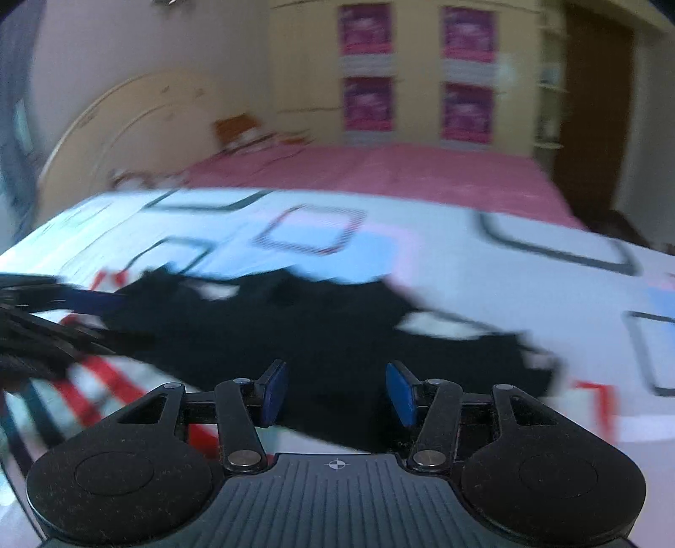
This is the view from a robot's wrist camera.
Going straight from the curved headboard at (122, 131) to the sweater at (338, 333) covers 143.7 centimetres.
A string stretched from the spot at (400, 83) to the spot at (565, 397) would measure 232.7 centimetres.
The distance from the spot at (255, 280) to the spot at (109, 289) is 16.1 centimetres.
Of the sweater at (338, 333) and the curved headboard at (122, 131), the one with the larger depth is the curved headboard.
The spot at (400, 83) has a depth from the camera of 185.9 centimetres.
